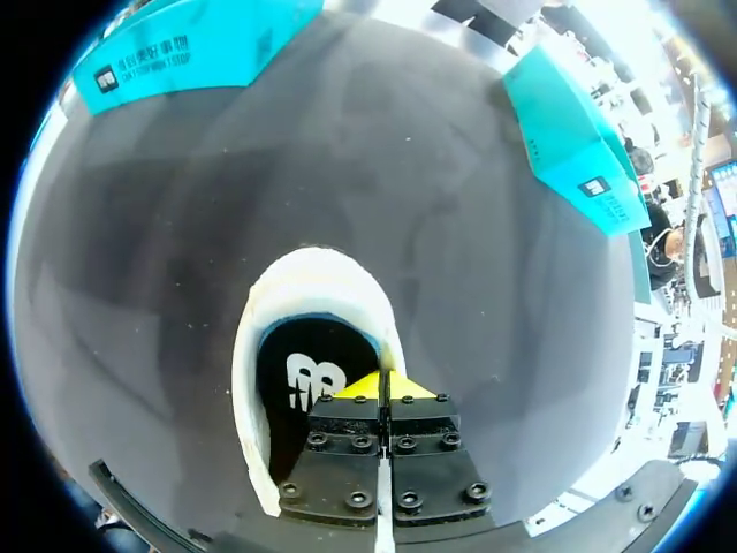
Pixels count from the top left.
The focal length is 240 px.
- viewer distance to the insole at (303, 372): 9.8 cm
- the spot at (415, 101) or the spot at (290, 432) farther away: the spot at (415, 101)
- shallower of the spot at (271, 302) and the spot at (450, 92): the spot at (271, 302)
